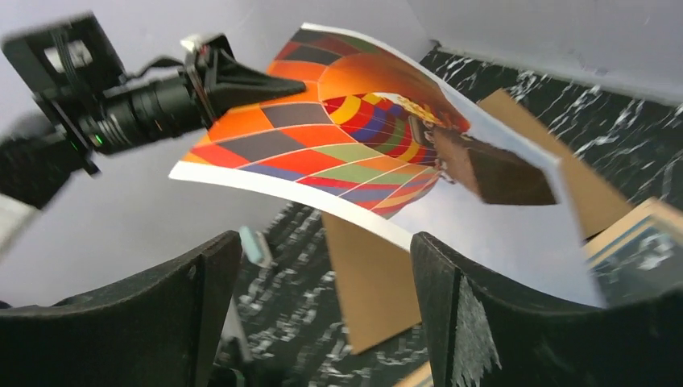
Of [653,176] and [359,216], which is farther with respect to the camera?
[653,176]

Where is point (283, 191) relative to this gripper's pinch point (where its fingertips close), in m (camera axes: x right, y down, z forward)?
(-0.032, -0.021, 0.088)

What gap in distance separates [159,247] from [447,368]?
77.2cm

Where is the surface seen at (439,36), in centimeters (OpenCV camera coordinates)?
(21.6, -35.6, 77.2)

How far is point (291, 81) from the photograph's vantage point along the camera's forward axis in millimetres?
322

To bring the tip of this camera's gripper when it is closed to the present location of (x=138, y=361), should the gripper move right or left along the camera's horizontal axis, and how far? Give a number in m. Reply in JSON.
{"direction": "left", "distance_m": 0.036}

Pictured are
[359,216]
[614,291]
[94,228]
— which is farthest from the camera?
[94,228]

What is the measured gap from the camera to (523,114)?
55.3cm

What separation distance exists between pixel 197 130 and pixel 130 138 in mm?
59

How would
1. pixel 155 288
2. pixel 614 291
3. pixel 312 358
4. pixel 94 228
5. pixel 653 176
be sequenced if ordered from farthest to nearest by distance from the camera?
pixel 94 228 > pixel 312 358 > pixel 653 176 > pixel 614 291 > pixel 155 288

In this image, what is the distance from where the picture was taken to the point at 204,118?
1.014 ft

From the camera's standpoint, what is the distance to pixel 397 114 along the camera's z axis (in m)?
0.329

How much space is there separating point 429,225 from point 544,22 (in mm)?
462

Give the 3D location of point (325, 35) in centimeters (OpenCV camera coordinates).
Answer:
(-2.0, -19.3, 41.6)

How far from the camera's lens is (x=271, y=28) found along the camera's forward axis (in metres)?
0.653

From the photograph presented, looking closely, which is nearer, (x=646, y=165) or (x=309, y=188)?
(x=309, y=188)

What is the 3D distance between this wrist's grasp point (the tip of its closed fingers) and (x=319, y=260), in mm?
521

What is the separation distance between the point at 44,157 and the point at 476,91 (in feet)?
2.067

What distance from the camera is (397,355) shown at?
1.558ft

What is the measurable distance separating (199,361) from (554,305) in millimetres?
98

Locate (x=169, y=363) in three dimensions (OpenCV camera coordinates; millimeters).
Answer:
(-44, 42, 88)

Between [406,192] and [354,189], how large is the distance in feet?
0.134

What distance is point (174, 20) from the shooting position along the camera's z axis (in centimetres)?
57.7

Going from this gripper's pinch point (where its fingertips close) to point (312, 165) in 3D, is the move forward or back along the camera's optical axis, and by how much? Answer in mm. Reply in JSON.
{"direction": "forward", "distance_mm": 110}

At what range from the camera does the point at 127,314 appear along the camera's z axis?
7.1cm

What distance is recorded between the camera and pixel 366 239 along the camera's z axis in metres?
0.612
